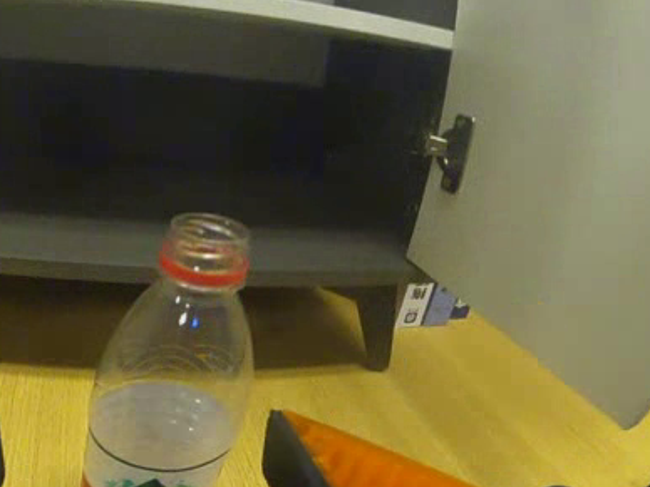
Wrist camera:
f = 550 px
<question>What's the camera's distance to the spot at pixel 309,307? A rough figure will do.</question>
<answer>571 mm</answer>
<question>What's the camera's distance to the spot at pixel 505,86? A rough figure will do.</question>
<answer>347 mm</answer>
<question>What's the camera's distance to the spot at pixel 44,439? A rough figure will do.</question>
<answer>311 mm</answer>
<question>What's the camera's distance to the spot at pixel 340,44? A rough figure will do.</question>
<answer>557 mm</answer>
